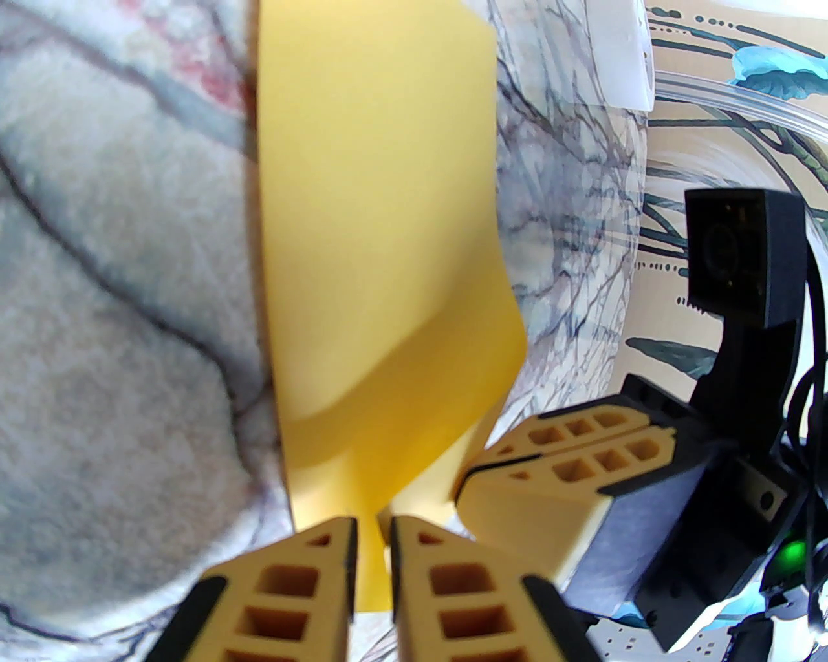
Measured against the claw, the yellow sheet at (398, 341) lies right.
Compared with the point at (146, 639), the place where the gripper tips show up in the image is higher.
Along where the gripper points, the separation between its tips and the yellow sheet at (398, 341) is 4 centimetres.
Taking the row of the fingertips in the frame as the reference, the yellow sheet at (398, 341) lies above it.
